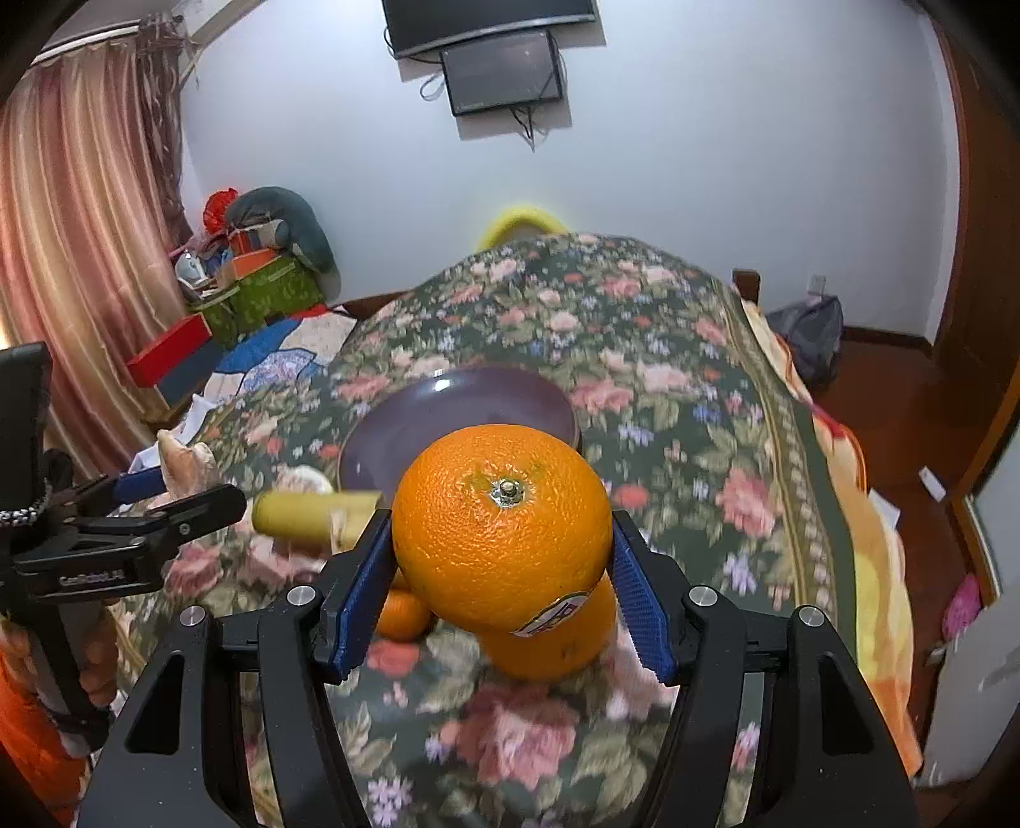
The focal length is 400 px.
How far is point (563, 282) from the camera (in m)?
0.56
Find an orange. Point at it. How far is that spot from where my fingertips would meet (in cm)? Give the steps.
Where the fingertips would meet: at (501, 531), depth ≈ 12.9 cm
Orange: at (501, 513), depth ≈ 9.5 cm
Forward = object depth − fingertip depth = 9.5 − 12.9 = -3.4 cm
Right of the fingertips ≈ 0.0 cm
Down from the fingertips ≈ -1.4 cm
Total distance = √(forward² + right² + down²) = √((-3.4)² + 0.0² + (-1.4)²) = 3.7 cm
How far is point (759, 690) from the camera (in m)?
0.14
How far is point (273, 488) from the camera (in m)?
0.31
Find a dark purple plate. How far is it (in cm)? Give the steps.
Pixel: (422, 412)
Edges: (340, 459), (563, 393)
Apparent size = √((563 − 340)² + (459 − 393)²) = 233 px
Actual size ≈ 19.3 cm
Distance from the camera = focal length × actual size / apparent size = 400 × 19.3 / 233 = 33.1 cm
